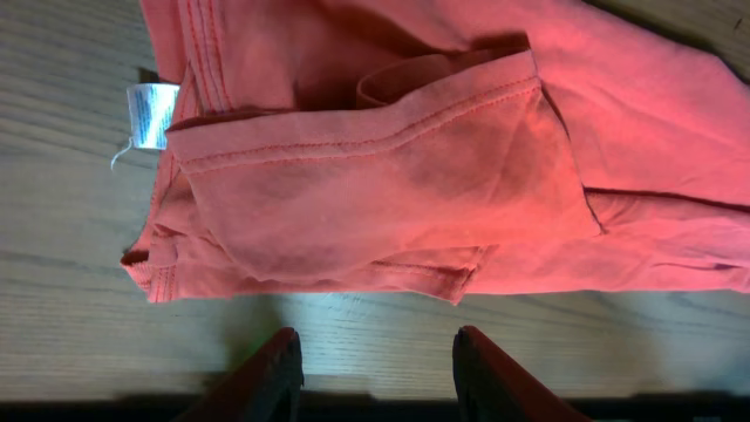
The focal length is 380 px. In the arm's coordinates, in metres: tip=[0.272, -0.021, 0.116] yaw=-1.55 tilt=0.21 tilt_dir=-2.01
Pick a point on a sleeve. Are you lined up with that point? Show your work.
Sleeve: pixel (387, 189)
Where the gripper would land: (336, 174)
Gap right in the picture ≈ 0.024 m
Gap up in the picture ≈ -0.008 m
Picture right, in the arm's axes = (cos(yaw), sin(yaw)) = (cos(-1.55), sin(-1.55)) = (0.021, -1.000)
Picture up, in the arm's axes = (-sin(yaw), cos(yaw)) = (1.000, 0.021)
Move = gap right × picture right + gap up × picture up = 0.024 × (0.021, -1.000) + (-0.008) × (1.000, 0.021) = (-0.007, -0.024) m
Goal = tip + move = (0.272, -0.021) + (-0.007, -0.024) = (0.265, -0.045) m
Length of the move = √((-0.007)² + (-0.024)²) = 0.025 m
Lined up (within 0.02 m)? 0.025 ≥ 0.02, so no
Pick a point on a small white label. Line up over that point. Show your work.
Small white label: pixel (154, 116)
Where the gripper would land: (336, 174)
Gap right in the picture ≈ -0.082 m
Gap up in the picture ≈ 0.024 m
Picture right, in the arm's axes = (cos(yaw), sin(yaw)) = (cos(-1.55), sin(-1.55)) = (0.021, -1.000)
Picture up, in the arm's axes = (-sin(yaw), cos(yaw)) = (1.000, 0.021)
Move = gap right × picture right + gap up × picture up = -0.082 × (0.021, -1.000) + 0.024 × (1.000, 0.021) = (0.022, 0.083) m
Goal = tip + move = (0.272, -0.021) + (0.022, 0.083) = (0.294, 0.062) m
Length of the move = √(0.022² + 0.083²) = 0.086 m
Lined up to begin with (within 0.02 m)? 0.086 ≥ 0.02, so no
